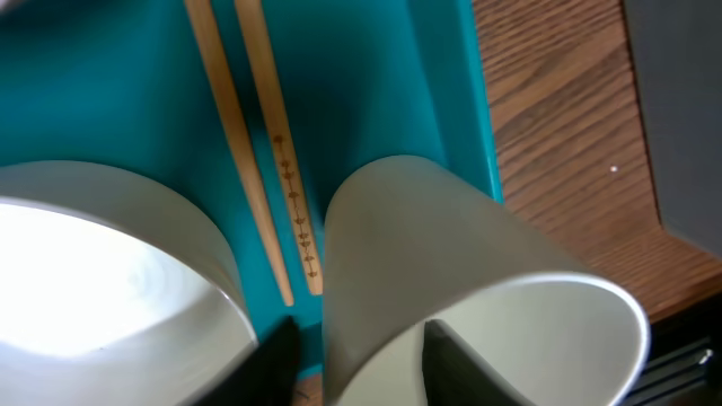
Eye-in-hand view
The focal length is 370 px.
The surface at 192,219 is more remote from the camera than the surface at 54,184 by 2.3 centimetres.
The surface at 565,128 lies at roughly 15.2 centimetres from the camera.
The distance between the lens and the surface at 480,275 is 6.5 centimetres.
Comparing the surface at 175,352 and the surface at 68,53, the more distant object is the surface at 175,352.
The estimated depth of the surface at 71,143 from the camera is 11.5 centimetres.
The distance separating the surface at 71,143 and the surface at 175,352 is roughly 8.8 centimetres.
